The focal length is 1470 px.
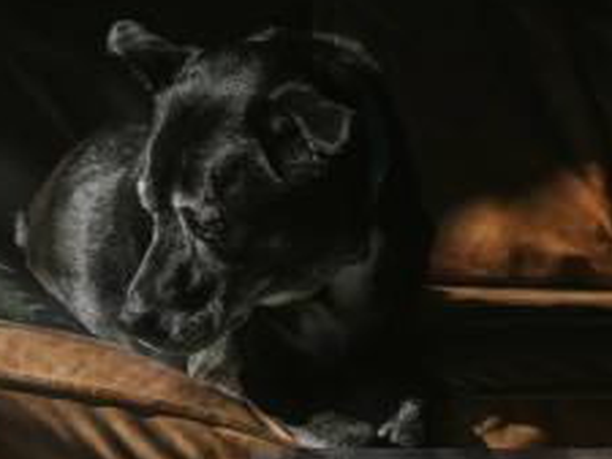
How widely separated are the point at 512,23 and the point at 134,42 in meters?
0.96

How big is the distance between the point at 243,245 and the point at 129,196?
28cm

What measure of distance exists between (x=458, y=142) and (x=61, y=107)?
0.63 metres

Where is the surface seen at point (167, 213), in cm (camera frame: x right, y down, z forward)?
(-16, -2, 167)

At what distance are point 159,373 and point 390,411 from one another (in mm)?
253

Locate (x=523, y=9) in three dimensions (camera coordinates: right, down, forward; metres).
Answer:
(0.35, -0.36, 2.55)

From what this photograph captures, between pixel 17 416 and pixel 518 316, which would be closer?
pixel 17 416

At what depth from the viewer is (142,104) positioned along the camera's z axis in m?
2.36

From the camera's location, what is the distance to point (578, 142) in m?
2.44

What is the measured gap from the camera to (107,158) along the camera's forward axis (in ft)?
6.46

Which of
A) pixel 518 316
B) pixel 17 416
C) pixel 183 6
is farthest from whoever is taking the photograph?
pixel 183 6

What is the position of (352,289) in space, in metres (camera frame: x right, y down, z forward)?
(0.05, 0.07, 1.71)

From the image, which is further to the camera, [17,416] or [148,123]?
[148,123]

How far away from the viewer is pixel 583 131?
8.03 feet

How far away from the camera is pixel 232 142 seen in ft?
5.30

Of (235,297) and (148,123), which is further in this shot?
(148,123)

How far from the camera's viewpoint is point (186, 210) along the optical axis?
1.64m

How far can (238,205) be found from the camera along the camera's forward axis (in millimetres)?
1613

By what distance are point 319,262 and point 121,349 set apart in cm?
25

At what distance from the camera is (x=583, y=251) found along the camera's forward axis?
235 centimetres

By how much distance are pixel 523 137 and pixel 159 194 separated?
911 millimetres

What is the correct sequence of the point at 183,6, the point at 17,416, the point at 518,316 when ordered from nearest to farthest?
the point at 17,416, the point at 518,316, the point at 183,6

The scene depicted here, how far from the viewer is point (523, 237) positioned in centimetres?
234
